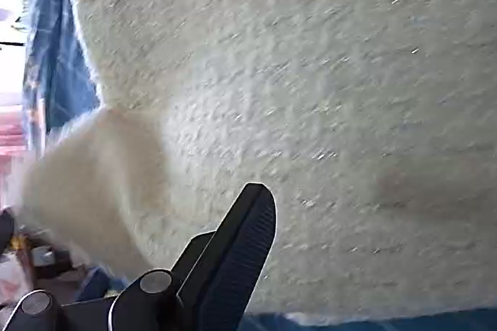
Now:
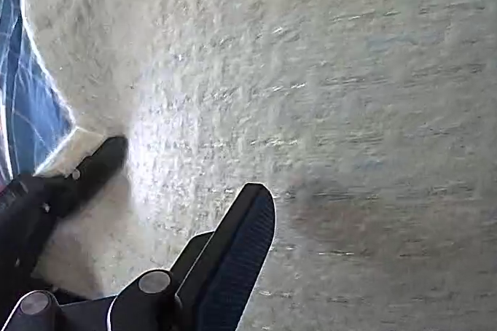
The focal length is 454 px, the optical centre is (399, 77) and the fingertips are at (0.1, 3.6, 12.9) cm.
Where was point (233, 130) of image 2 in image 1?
[283, 99]
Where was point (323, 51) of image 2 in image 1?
[366, 29]
